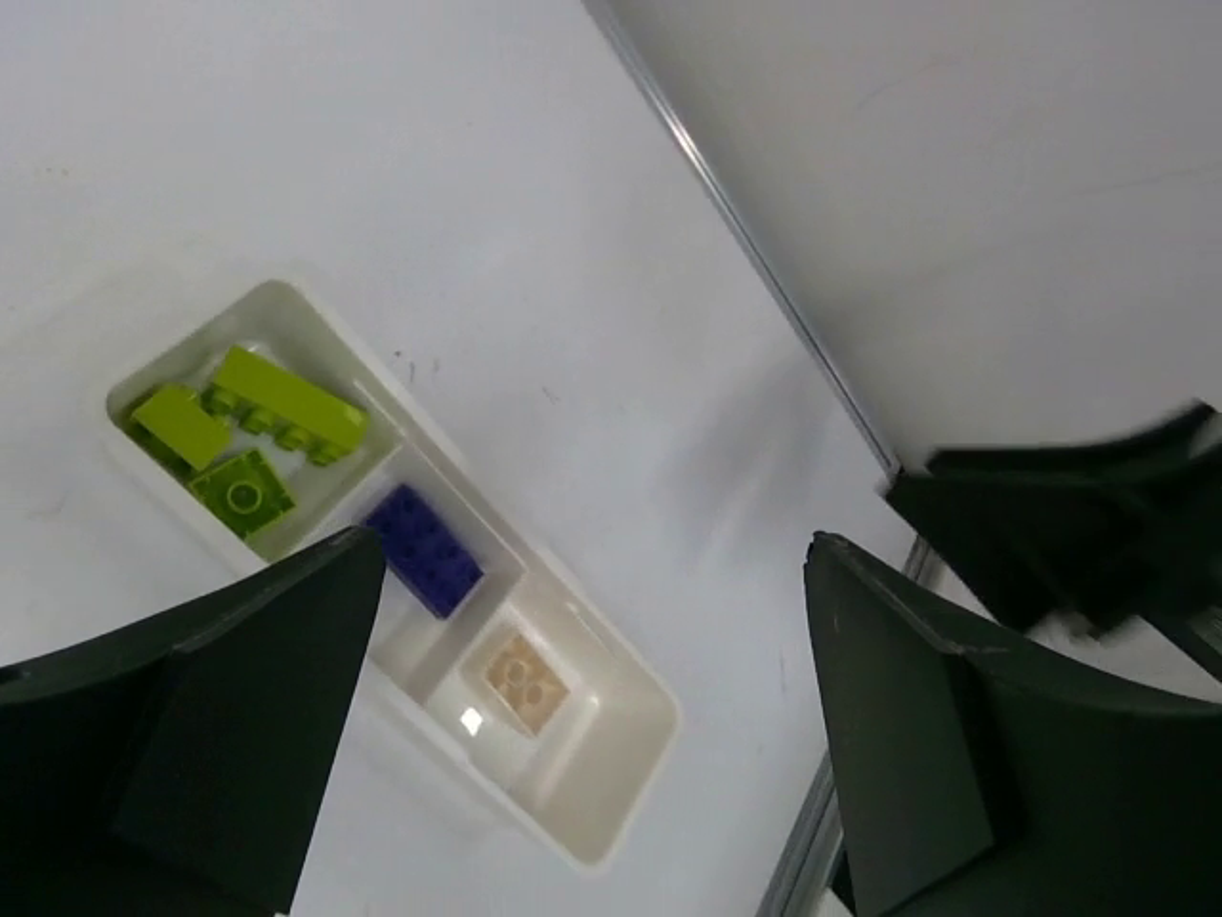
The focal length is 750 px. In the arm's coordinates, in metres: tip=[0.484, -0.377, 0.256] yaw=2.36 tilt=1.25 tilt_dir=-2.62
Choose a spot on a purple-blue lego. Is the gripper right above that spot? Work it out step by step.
Purple-blue lego: at (426, 554)
Spot straight below the gripper: (262, 613)
Gap right in the picture ≈ 0.069 m
Gap up in the picture ≈ 0.032 m
Picture right, in the arm's axes = (cos(yaw), sin(yaw)) = (cos(2.36), sin(2.36)) = (-0.710, 0.704)
Picture up, in the arm's axes = (-sin(yaw), cos(yaw)) = (-0.704, -0.710)
Move = gap right · picture right + gap up · picture up = 0.069 · (-0.710, 0.704) + 0.032 · (-0.704, -0.710) = (-0.072, 0.026) m
Goal = tip + move = (0.484, -0.377) + (-0.072, 0.026) = (0.412, -0.351) m
Distance to move = √((-0.072)² + 0.026²) = 0.077 m
Lined up (within 0.02 m)? 0.077 ≥ 0.02, so no
